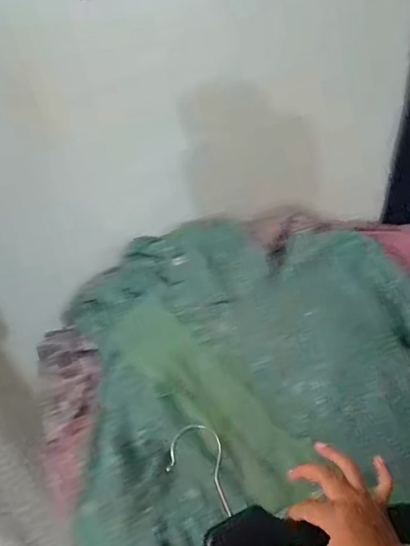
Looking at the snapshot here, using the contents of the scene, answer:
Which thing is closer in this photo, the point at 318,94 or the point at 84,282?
the point at 84,282

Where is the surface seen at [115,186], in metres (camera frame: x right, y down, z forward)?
(-0.129, -0.131, 0.713)

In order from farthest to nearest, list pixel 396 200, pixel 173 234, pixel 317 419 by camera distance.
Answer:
pixel 396 200 > pixel 173 234 > pixel 317 419

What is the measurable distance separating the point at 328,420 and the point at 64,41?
2.111ft

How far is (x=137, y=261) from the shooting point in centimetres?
72.4

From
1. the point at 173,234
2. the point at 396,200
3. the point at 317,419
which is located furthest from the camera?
the point at 396,200

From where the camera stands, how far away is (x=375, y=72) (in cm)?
71.3

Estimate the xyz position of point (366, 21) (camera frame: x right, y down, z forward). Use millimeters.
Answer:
(265, -410, 693)

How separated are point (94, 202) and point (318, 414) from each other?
454 mm

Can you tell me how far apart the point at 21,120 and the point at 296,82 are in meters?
0.47

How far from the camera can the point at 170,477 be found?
619mm

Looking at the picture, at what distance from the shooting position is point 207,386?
662 mm

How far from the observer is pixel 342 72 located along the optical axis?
760mm

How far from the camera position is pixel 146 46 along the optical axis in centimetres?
72.8

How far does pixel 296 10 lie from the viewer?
2.554 ft

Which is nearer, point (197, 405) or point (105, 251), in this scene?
point (197, 405)

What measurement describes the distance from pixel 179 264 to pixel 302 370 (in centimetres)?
24.7

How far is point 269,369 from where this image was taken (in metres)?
0.64

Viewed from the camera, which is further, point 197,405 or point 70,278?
point 70,278

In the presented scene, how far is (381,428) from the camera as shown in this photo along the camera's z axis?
59.6 cm

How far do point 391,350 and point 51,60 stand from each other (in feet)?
2.10

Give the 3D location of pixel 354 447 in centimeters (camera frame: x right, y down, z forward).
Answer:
(20.7, 24.0, 59.0)

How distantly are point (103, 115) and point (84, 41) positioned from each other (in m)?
0.10
